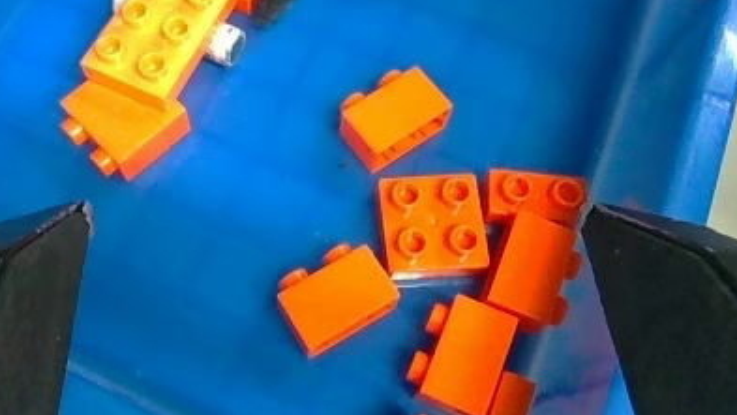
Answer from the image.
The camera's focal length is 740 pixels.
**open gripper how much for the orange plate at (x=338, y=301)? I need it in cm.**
approx. 2 cm

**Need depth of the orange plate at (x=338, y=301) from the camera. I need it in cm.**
approx. 20 cm

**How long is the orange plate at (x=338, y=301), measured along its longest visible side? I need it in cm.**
approx. 3 cm

